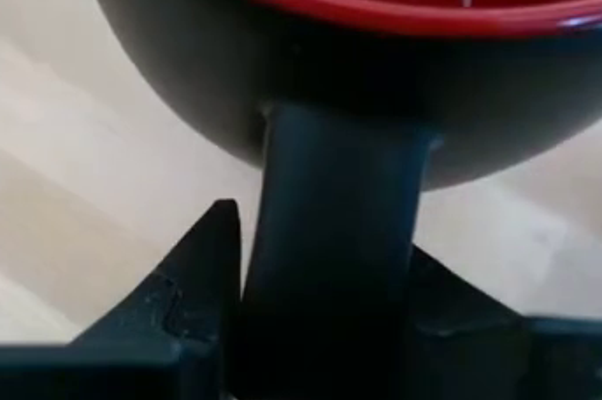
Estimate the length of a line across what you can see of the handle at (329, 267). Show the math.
Physical size ≈ 2.0 cm
Endpoints: (252, 255), (406, 279)
Size in the image = √((406 - 252)² + (279 - 255)²) = 156 px
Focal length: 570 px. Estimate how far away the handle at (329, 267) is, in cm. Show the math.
Depth = focal length × physical size / size in the image = 570 × 2.0 / 156 = 7.3 cm
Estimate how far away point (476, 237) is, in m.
0.231
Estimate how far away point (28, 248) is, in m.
0.263
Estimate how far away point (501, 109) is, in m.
0.071
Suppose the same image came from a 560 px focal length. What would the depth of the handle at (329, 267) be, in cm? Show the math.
Depth = focal length × physical size / size in the image = 560 × 2.0 / 156 = 7.2 cm
